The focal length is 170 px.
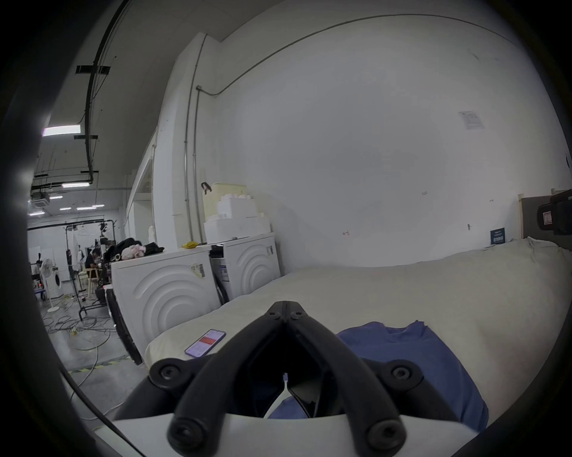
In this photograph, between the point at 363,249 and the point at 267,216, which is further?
the point at 267,216

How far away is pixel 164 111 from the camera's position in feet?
5.94

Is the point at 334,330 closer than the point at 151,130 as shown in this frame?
Yes

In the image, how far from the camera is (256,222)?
138.2 cm

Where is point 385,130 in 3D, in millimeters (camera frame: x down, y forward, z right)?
(-744, 993, 750)

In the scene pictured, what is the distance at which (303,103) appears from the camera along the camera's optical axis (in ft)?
4.31

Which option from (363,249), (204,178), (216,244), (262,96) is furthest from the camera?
(204,178)

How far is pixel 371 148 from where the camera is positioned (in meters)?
1.08

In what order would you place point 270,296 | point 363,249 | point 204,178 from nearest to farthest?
point 270,296
point 363,249
point 204,178

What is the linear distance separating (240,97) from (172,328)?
2492mm

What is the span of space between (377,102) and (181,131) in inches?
83.96

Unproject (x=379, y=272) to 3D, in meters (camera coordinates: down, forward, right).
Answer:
(0.273, 0.940, 0.583)

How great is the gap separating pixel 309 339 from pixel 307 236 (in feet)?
4.55

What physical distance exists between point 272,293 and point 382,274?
66.5 cm

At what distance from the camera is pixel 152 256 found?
0.62m

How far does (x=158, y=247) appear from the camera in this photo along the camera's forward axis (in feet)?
2.96

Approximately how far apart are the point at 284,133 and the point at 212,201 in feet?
3.03

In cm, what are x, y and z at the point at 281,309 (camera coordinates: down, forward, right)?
(5.1, 9.8, -0.3)

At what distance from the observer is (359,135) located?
3.635ft

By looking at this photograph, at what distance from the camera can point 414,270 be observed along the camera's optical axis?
2.625 feet

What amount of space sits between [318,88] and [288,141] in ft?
2.05

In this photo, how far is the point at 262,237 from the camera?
4.389ft

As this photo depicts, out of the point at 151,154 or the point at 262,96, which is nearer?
the point at 262,96
